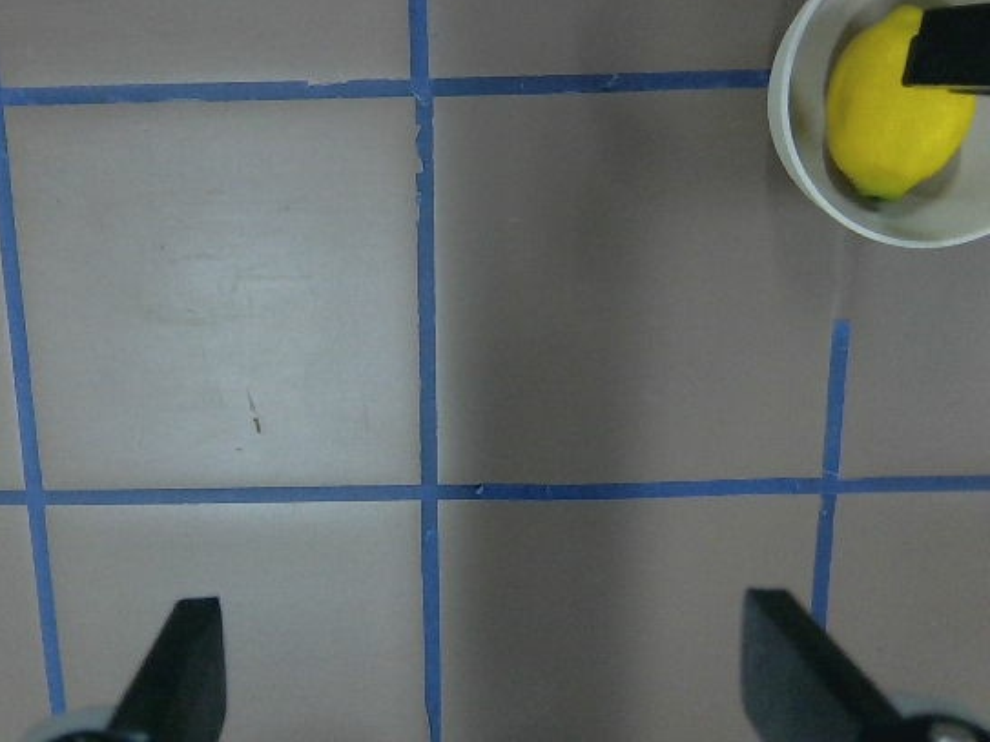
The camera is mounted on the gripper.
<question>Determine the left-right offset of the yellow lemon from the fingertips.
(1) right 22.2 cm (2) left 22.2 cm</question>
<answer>(1) right 22.2 cm</answer>
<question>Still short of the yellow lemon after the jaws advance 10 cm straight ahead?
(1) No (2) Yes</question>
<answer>(2) Yes</answer>
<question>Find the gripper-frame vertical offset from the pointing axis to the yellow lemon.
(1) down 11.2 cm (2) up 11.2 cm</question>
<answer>(2) up 11.2 cm</answer>
